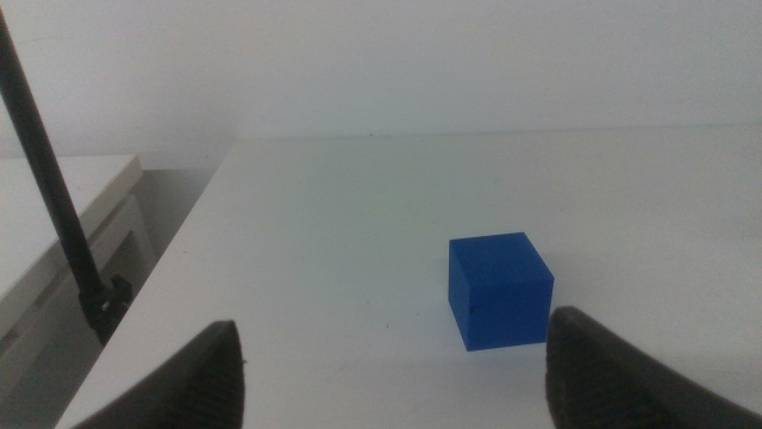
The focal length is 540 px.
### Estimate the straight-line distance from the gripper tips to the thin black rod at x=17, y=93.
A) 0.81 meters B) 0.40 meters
B

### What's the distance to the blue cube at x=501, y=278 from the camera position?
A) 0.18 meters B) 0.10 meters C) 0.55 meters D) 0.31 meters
D

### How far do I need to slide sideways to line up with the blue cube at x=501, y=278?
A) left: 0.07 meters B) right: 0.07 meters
B

